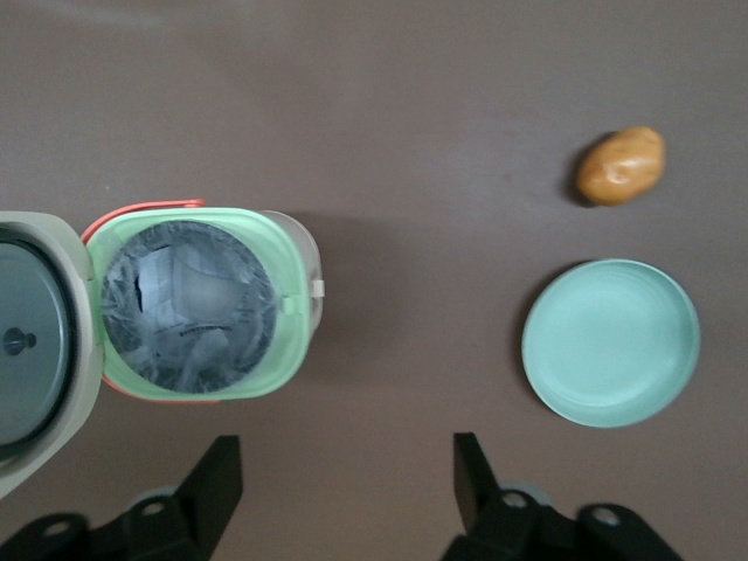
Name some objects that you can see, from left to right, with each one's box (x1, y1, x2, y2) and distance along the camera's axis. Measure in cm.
turquoise plate: [522, 259, 700, 428]; 52.3 cm
brown potato: [576, 126, 665, 206]; 44.8 cm

